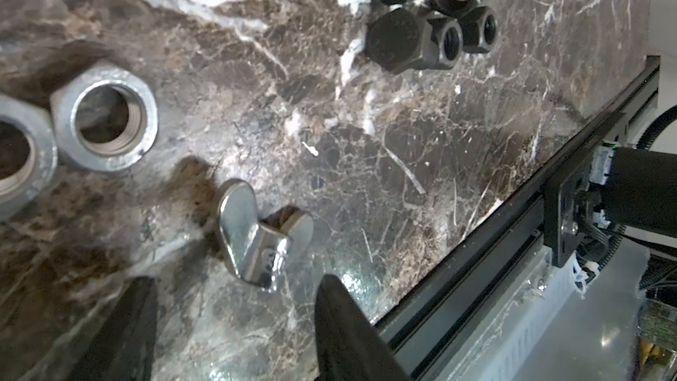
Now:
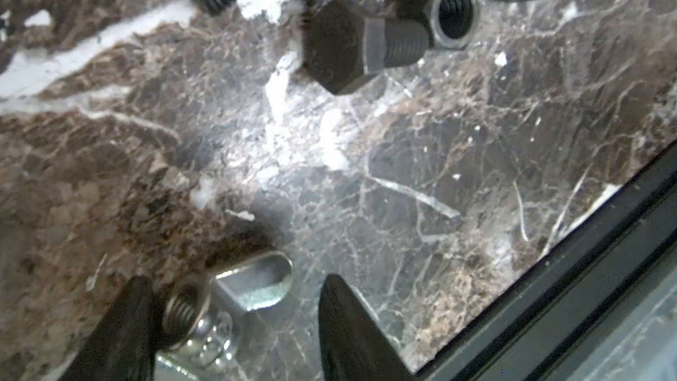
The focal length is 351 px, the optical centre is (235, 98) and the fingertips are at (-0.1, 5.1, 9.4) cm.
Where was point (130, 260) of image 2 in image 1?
[238, 162]
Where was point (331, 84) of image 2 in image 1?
[390, 63]
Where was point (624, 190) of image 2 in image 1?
[504, 205]
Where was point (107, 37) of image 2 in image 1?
out of view
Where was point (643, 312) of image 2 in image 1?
[507, 297]
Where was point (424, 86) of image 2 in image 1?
[420, 92]
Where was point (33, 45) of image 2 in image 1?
out of view
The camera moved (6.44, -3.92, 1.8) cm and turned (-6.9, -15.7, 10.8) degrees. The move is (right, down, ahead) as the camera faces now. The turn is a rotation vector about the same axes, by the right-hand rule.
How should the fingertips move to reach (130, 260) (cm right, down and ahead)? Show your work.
Match in image 1: (238, 162)
Lens distortion: small
With the camera's turn undone = (238, 162) rotated by (6.9, 15.7, -10.8) degrees = (344, 110)
Shift in x = 344 - 130 = 214 px
Pixels from centre = 344 - 235 = 109 px
Depth = (focal length · move right - pixels from centre · move ahead) / shift = (351 · 6.44 - 109 · 1.8) / 214 = (2260.44 - 196.2) / 214 = 2064.24 / 214 = 9.6 cm
Right of the camera ≈ -2.9 cm
Down from the camera ≈ 4.2 cm
From the fingertips = (right, down, depth) - fingertips = (-2.9, 4.2, 9.6) - (-0.1, 5.1, 9.4) = (-2.8, -0.9, 0.2) cm
Between the fingers? maybe
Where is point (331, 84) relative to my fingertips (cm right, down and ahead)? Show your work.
Match in image 1: (390, 63)
Lens distortion: small
With the camera's turn undone = (390, 63) rotated by (6.9, 15.7, -10.8) degrees = (514, -36)
Shift in x = 514 - 331 = 183 px
Pixels from centre = 514 - 235 = 279 px
Depth = (focal length · move right - pixels from centre · move ahead) / shift = (351 · 6.44 - 279 · 1.8) / 183 = (2260.44 - 502.2) / 183 = 1758.24 / 183 = 9.6 cm
Right of the camera = (x - centre x) · depth / focal length = (331 - 235) · 9.6 / 351 = 2.6 cm
Down from the camera = (y - centre y) · depth / focal length = (84 - 98) · 9.6 / 351 = -0.4 cm
From the fingertips = (right, down, depth) - fingertips = (2.6, -0.4, 9.6) - (-0.1, 5.1, 9.4) = (2.7, -5.5, 0.2) cm
Between the fingers? no
